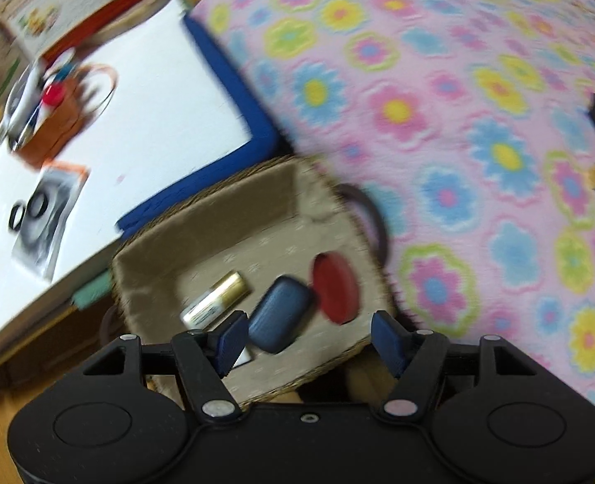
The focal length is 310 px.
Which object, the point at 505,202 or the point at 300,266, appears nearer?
the point at 505,202

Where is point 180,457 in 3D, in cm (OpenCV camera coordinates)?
(-2.2, 4.0, 4.4)

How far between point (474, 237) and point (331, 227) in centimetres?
13.0

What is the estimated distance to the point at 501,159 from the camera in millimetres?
206

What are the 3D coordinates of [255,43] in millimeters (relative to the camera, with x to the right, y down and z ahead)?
(-53, -235, 310)

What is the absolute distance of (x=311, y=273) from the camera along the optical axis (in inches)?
13.20

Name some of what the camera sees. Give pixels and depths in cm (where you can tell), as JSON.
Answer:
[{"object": "white table", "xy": [151, 99], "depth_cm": 37.1}, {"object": "flowered blanket", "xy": [453, 111], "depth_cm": 21.9}, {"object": "white plug", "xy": [242, 357]}]

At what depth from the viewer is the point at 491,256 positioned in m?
0.20

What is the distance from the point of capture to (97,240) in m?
0.32

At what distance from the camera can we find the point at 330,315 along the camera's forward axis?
312mm

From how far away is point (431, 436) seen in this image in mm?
48

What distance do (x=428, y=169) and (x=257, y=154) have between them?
7.02 inches

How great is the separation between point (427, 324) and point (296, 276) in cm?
15.4

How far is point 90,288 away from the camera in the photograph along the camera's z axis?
347 mm

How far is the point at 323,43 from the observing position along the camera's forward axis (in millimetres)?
271

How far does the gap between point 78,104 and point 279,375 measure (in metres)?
0.52

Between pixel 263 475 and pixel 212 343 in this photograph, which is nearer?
pixel 263 475

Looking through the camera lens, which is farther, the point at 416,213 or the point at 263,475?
the point at 416,213
